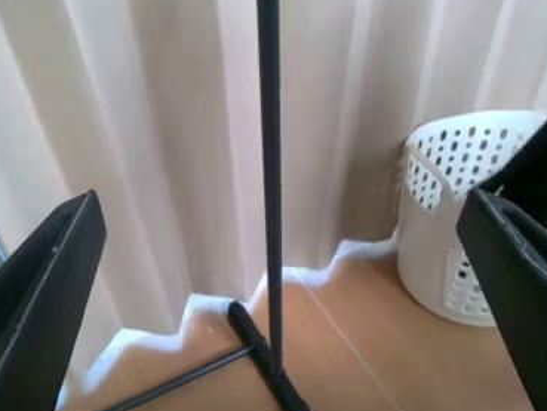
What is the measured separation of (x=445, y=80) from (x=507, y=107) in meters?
0.233

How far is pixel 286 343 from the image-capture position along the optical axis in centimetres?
105.4

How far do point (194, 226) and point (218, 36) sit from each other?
0.393 metres

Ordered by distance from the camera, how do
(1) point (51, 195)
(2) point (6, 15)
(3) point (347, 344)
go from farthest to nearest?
(3) point (347, 344) → (1) point (51, 195) → (2) point (6, 15)

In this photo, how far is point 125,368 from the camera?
1007 millimetres

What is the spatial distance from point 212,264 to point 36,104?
48.7 cm

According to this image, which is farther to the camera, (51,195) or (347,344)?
(347,344)

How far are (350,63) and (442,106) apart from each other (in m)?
0.339

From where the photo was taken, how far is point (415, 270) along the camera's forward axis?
107.6 cm

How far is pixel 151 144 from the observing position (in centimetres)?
80.4

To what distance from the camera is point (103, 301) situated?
93.2cm

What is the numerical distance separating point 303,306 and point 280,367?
0.698 ft

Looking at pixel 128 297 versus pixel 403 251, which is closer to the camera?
pixel 128 297

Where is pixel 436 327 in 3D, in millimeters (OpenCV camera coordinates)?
(359, 270, 1083)

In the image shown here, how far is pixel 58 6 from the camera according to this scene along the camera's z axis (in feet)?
1.866

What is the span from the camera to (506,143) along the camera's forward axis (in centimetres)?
115.6

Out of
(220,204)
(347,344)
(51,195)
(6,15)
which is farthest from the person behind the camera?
(347,344)

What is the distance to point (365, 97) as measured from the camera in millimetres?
942

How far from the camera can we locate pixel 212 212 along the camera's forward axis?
922 millimetres

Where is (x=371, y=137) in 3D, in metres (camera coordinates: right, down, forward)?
(0.201, -0.141, 1.030)

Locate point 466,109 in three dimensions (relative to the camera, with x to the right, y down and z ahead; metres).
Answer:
(0.428, -0.215, 1.116)

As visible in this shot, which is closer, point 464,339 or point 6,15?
point 6,15

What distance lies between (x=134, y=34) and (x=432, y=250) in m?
0.677
